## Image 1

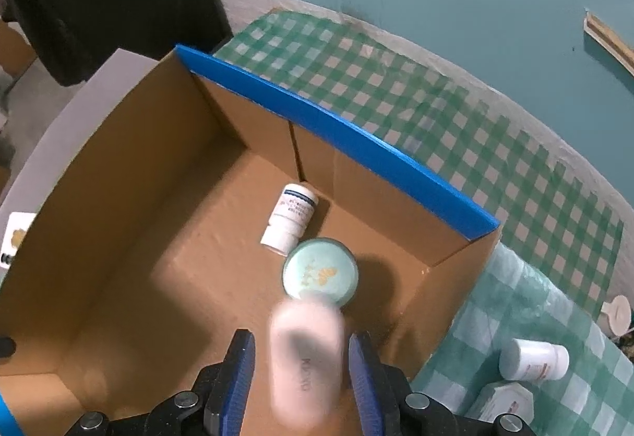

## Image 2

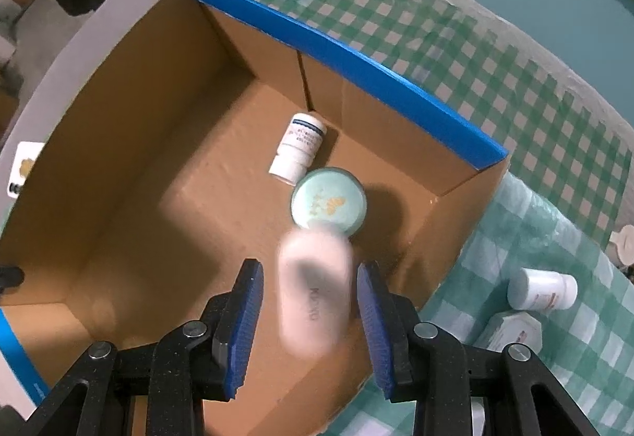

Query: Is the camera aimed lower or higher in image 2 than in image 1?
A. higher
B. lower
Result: B.
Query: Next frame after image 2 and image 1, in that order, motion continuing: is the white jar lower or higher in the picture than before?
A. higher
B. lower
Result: B.
